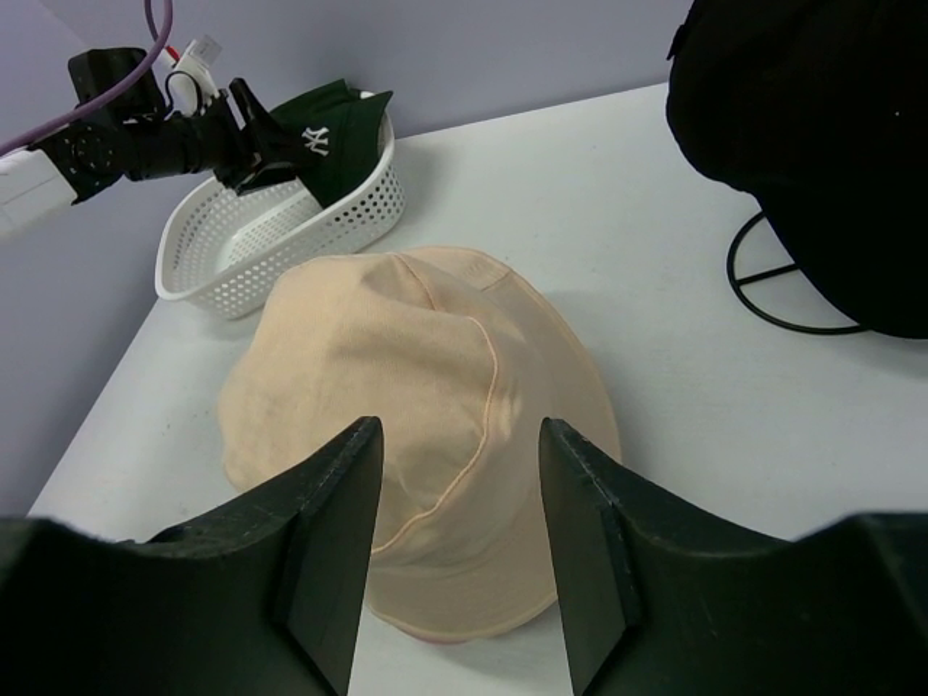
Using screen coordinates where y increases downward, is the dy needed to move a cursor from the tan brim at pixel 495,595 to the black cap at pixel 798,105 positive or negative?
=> negative
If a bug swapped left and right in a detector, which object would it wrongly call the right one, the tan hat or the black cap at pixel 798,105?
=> the tan hat
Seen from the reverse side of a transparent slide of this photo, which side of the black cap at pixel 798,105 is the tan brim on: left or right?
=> right
